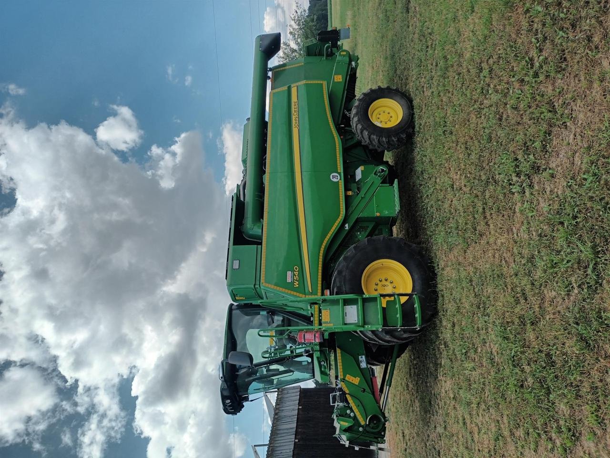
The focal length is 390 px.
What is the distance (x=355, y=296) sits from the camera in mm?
4359

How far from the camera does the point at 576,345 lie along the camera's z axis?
2727 millimetres

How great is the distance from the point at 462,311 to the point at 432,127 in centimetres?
242

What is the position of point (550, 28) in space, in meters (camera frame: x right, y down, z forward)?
(2.00, -1.63, 3.18)

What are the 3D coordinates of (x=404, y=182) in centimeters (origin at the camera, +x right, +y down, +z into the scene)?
(160, -75, 626)

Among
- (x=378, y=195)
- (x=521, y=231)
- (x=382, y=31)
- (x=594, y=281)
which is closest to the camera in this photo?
(x=594, y=281)

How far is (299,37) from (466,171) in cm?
2440

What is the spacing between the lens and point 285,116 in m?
5.68

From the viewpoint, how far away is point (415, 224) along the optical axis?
18.8ft

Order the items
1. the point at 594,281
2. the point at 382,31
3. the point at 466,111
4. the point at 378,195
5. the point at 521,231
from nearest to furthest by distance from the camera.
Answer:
the point at 594,281, the point at 521,231, the point at 466,111, the point at 378,195, the point at 382,31

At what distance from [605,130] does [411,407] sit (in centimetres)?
504

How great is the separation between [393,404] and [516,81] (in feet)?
20.8

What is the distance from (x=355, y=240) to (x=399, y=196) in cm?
99

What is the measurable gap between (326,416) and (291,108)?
34.0 feet

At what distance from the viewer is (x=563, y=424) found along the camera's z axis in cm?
280

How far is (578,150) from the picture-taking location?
2867 millimetres

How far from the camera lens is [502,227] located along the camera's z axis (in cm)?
359

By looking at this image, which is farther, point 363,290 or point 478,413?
point 363,290

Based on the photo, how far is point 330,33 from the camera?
20.4 feet

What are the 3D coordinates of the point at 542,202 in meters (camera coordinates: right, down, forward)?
(1.91, -0.22, 3.16)

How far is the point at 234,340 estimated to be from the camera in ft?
18.3

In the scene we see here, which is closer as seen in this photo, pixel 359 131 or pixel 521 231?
pixel 521 231

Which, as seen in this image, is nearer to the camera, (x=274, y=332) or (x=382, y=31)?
(x=274, y=332)
